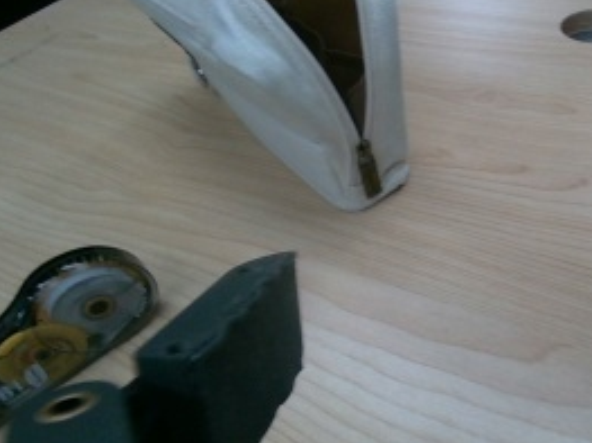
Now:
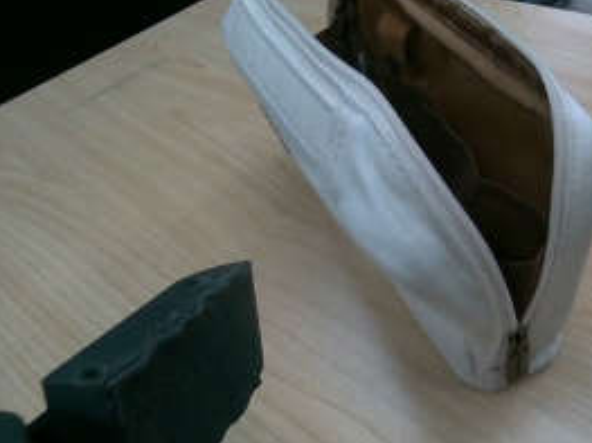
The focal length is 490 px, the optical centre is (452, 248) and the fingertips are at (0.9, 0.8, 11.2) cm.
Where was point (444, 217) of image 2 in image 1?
[283, 40]
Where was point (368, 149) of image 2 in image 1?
[225, 0]
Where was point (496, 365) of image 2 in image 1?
[355, 181]
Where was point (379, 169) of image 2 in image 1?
[235, 12]
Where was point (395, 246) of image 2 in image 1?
[250, 60]
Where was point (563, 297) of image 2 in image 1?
[393, 120]
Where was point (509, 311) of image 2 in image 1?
[348, 122]
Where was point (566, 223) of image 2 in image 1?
[374, 52]
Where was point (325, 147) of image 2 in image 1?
[197, 12]
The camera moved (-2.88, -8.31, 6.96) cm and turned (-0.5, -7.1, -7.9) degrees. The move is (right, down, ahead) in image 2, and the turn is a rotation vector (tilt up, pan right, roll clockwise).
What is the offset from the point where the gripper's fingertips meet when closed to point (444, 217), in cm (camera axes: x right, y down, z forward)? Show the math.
In image 1: (283, 40)
Lens distortion: small
Without the rotation = (283, 40) rotated by (0.5, 7.1, 7.9) degrees = (377, 25)
Disparity in y = 25 − 217 = -192 px
Pixels from centre = 25 − 248 = -223 px
Depth = (focal length × move down − pixels from centre × move ahead) ÷ disparity = (490 × (-8.31) − (-223) × 6.96) ÷ (-192) = (-4071.9 − (-1552.08)) ÷ (-192) = -2519.82 ÷ (-192) = 13.1 cm
Right of the camera = (x − centre x) × depth ÷ focal length = (444 − 452) × 13.1 ÷ 490 = -0.2 cm
Down from the camera = (y − centre y) × depth ÷ focal length = (217 − 248) × 13.1 ÷ 490 = -0.8 cm
Offset = (right, down, depth) − fingertips = (-0.2, -0.8, 13.1) − (0.9, 0.8, 11.2) = (-1.1, -1.6, 1.9) cm
Would the fingertips close on that exact spot? no
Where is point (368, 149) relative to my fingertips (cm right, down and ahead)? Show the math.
In image 1: (225, 0)
Lens distortion: small
Without the rotation = (225, 0) rotated by (0.5, 7.1, 7.9) degrees = (328, -18)
Disparity in y = -18 − 149 = -167 px
Pixels from centre = -18 − 248 = -266 px
Depth = (focal length × move down − pixels from centre × move ahead) ÷ disparity = (490 × (-8.31) − (-266) × 6.96) ÷ (-167) = (-4071.9 − (-1851.36)) ÷ (-167) = -2220.54 ÷ (-167) = 13.3 cm
Right of the camera = (x − centre x) × depth ÷ focal length = (368 − 452) × 13.3 ÷ 490 = -2.3 cm
Down from the camera = (y − centre y) × depth ÷ focal length = (149 − 248) × 13.3 ÷ 490 = -2.7 cm
Offset = (right, down, depth) − fingertips = (-2.3, -2.7, 13.3) − (0.9, 0.8, 11.2) = (-3.2, -3.5, 2.1) cm
Would the fingertips close on that exact spot? no
